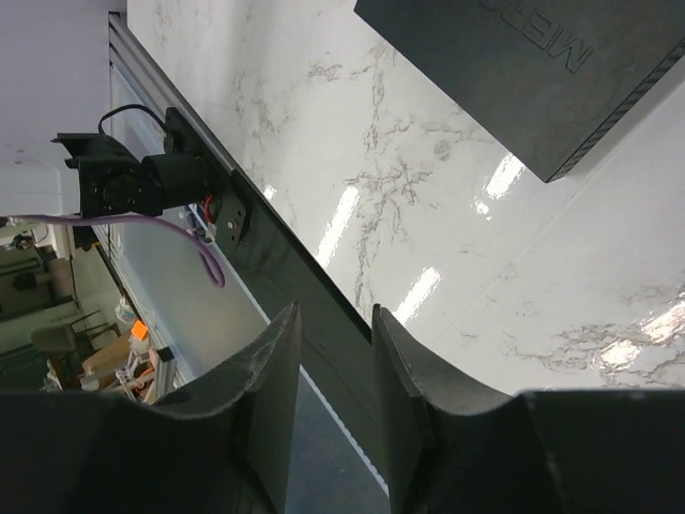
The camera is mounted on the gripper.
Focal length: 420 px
estimated 3D distance, the spot at [77, 342] to the spot at [417, 456]	230.5 inches
estimated 3D distance, the spot at [512, 192] to the spot at [23, 342]	232.2 inches
estimated 3D distance, the spot at [376, 258] to the spot at [614, 100]	7.9 inches
the spot at [417, 456] distance from lens	2.6 inches
